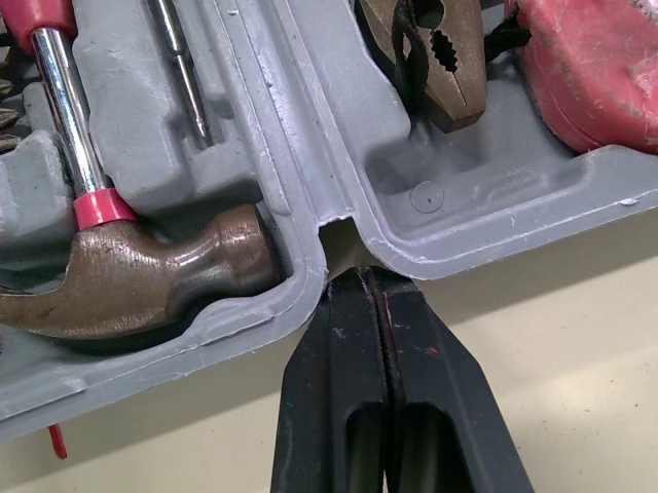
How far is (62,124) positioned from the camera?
9.8cm

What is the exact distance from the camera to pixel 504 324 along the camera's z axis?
3.90 inches

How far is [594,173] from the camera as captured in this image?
8.4cm

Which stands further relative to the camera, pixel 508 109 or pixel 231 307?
pixel 508 109

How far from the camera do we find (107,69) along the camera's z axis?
0.321 ft

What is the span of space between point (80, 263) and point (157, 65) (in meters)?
0.051

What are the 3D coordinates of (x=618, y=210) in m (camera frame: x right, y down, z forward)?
(0.059, -0.007, 0.081)

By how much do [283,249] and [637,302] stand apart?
87 millimetres

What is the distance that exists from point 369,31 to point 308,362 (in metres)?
0.075

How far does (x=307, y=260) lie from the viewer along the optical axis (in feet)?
0.274

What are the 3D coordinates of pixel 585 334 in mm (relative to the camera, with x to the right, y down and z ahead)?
(63, 22, 98)

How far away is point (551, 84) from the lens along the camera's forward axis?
0.305ft

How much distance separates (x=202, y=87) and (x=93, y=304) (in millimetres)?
57

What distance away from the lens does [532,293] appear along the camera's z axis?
0.326 feet

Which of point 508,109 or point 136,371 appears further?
point 508,109

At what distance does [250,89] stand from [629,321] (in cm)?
10.7

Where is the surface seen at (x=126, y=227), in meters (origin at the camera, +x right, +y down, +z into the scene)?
(-0.047, -0.005, 0.094)

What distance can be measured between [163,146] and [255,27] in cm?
3.5

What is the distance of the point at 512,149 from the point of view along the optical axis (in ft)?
0.342

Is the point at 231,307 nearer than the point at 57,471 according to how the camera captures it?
Yes

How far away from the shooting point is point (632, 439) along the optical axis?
0.094 metres
